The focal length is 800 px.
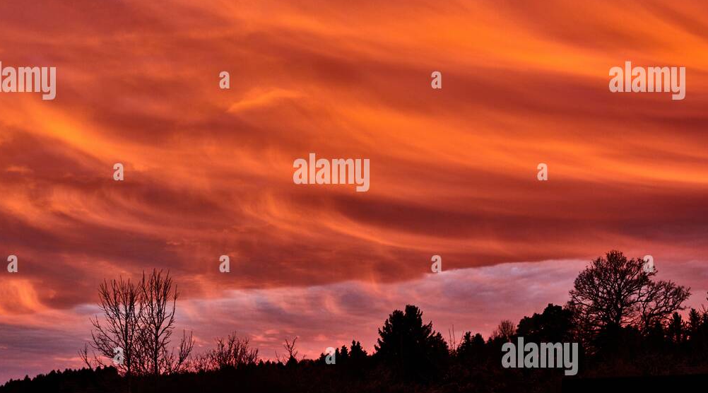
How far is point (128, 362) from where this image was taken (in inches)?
1692

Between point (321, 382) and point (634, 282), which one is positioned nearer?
point (321, 382)

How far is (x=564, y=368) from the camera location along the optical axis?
136 feet

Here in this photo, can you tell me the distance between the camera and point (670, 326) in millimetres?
58763

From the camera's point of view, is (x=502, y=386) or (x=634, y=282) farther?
(x=634, y=282)

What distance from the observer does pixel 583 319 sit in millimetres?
58903

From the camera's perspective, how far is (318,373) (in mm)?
33573

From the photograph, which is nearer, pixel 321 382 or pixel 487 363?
pixel 321 382

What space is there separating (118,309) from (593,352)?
32409 millimetres

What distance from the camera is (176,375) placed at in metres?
37.9

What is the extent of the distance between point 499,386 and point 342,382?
9294 millimetres

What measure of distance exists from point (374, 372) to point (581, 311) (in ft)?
92.1

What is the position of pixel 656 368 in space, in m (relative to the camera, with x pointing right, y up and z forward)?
(14.82, -8.44, 39.50)

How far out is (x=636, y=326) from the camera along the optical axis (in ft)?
190

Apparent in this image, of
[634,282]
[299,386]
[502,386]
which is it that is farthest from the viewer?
[634,282]

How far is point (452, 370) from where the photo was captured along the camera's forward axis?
1583 inches

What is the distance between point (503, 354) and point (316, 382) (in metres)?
15.4

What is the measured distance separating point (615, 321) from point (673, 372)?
1871 centimetres

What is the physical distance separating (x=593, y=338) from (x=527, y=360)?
61.8 feet

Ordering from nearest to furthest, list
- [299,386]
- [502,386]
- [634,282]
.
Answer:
[299,386], [502,386], [634,282]

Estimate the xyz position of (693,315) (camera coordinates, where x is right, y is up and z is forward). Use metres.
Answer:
(24.63, -8.63, 58.54)

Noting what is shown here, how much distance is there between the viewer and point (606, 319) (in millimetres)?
58479

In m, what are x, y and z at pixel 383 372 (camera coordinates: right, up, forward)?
(1.33, -7.98, 36.24)
